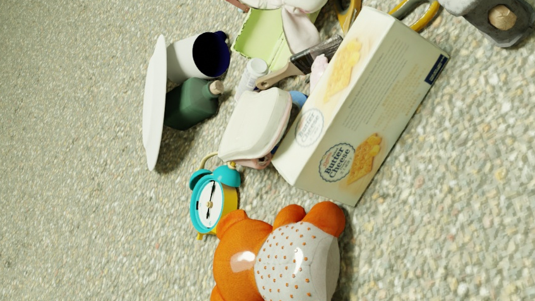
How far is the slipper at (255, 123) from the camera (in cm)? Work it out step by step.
Edge pixels: (273, 87), (240, 165)
True span across the view: about 11.0 cm
Apparent span = sqrt((273 - 240)^2 + (165 - 87)^2) = 85 px
Focal length: about 580 px
Depth = focal length * true span / apparent span = 580 * 11.0 / 85 = 75.1 cm
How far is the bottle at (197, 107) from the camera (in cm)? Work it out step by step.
Edge pixels: (165, 103), (218, 103)
True span across the view: about 9.0 cm
Apparent span = 218 - 165 = 53 px
Depth = focal length * true span / apparent span = 580 * 9.0 / 53 = 98.5 cm
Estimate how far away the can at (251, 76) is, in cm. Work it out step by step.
Edge pixels: (258, 58), (237, 100)
True span across the view: about 7.1 cm
Apparent span = sqrt((258 - 237)^2 + (100 - 58)^2) = 47 px
Depth = focal length * true span / apparent span = 580 * 7.1 / 47 = 87.6 cm
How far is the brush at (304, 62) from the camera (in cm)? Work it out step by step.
Edge pixels: (255, 81), (342, 40)
True span across the view: about 12.8 cm
Apparent span = sqrt((342 - 255)^2 + (81 - 40)^2) = 96 px
Depth = focal length * true span / apparent span = 580 * 12.8 / 96 = 77.3 cm
